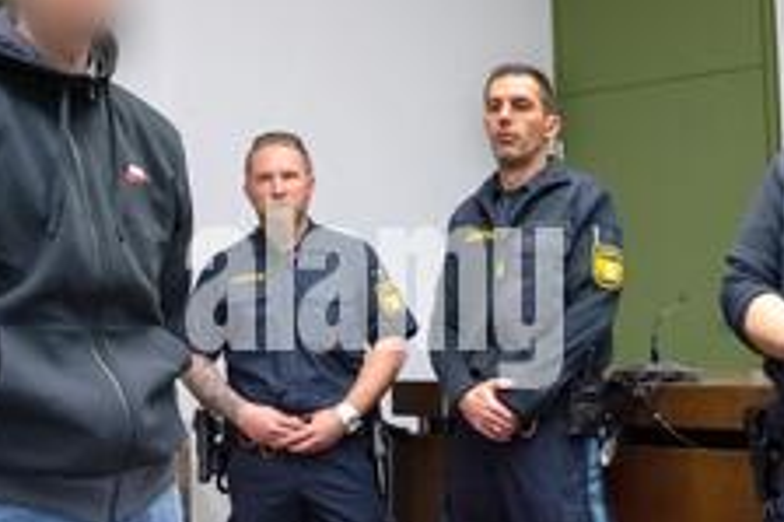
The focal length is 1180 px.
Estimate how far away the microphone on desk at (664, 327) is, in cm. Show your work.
Endpoints: (678, 293), (691, 380)
Real size ~ 19.1 cm
Size in pixels = sqrt((691 - 678)**2 + (380 - 293)**2) = 88 px
Distance = focal length * real size / size in pixels = 1180 * 19.1 / 88 = 256.1 cm
